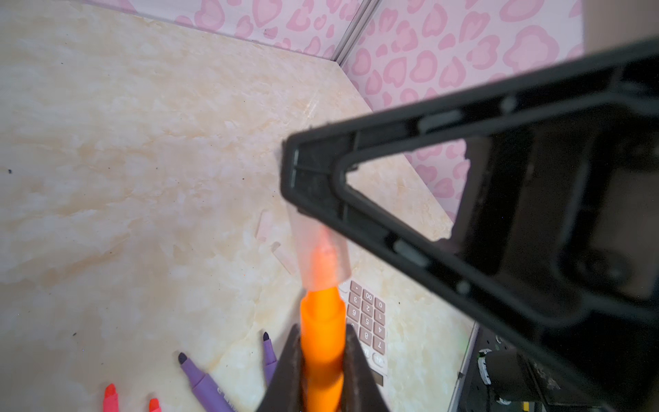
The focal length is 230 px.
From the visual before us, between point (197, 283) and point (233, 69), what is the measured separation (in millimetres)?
365

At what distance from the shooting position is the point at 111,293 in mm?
193

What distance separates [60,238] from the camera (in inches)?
7.59

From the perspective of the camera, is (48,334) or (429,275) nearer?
(429,275)

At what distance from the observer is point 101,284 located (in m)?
0.193

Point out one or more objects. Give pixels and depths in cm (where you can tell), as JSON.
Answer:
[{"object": "table", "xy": [106, 142], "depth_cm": 24.9}, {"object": "clear pen cap", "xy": [321, 250]}]

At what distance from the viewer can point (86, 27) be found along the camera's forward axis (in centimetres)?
30.4

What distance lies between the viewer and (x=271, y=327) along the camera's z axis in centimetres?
24.7

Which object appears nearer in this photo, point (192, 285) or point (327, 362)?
point (327, 362)

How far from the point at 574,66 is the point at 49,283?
0.299 meters

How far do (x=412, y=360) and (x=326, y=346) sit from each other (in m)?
0.327

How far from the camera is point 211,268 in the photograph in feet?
0.799

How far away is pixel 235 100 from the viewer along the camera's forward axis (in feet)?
1.278

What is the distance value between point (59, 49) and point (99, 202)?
20.1 cm

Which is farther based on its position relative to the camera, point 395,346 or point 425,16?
point 425,16

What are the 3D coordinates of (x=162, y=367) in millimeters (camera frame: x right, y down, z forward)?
(-129, 124, 188)

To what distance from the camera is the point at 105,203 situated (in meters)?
0.222

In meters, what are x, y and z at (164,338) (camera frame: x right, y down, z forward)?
(-0.133, 0.106, 0.197)
